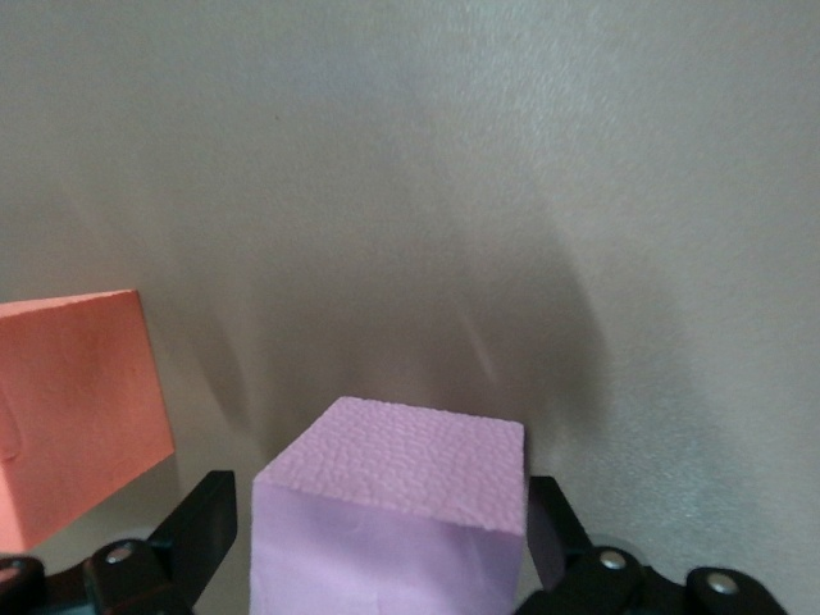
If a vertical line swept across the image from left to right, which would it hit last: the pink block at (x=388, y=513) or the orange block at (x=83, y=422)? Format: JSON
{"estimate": "the pink block"}
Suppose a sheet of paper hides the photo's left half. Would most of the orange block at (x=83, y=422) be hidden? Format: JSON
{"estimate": "yes"}
